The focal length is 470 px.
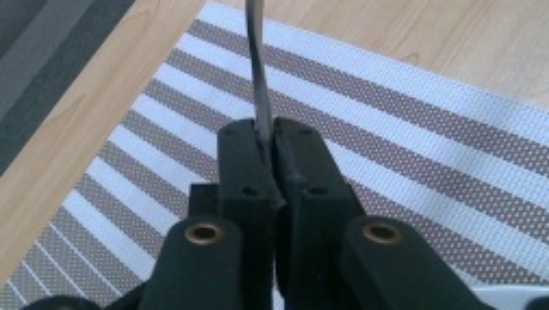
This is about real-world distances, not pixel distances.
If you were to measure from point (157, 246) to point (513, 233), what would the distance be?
5.88 inches

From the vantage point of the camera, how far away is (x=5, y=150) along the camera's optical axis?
1180 mm

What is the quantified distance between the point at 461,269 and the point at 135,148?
0.550ft

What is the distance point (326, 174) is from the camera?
3.44 inches

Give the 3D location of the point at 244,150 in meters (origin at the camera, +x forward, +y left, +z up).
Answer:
(0.097, 0.007, 0.001)

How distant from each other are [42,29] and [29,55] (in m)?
0.09

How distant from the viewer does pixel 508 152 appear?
0.19m

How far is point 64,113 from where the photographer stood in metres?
0.29

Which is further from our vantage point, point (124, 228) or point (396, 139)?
point (124, 228)

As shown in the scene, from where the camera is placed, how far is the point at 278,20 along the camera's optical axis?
0.844ft

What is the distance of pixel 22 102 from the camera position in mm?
1232

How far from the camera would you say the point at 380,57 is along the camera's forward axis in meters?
0.23

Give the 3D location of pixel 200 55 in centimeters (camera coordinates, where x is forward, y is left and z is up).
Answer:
(26.6, 4.3, 5.8)

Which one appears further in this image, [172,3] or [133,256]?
[172,3]

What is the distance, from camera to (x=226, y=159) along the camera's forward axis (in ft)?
0.31

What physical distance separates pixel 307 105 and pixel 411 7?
6.9 cm

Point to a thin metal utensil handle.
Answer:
(257, 35)

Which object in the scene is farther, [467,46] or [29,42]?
[29,42]
